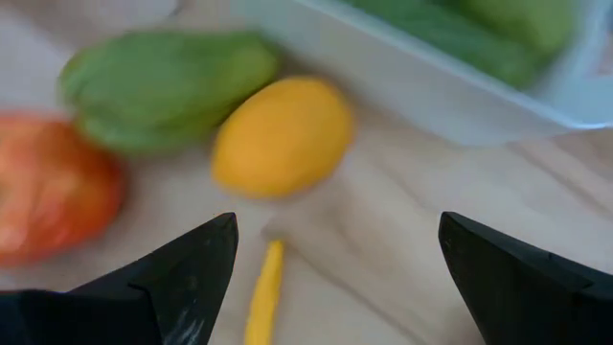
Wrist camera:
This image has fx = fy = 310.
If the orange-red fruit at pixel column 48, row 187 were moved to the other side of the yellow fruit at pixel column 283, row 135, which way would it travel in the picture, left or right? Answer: Right.
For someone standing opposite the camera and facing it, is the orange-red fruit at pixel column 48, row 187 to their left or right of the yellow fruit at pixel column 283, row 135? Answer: Right.
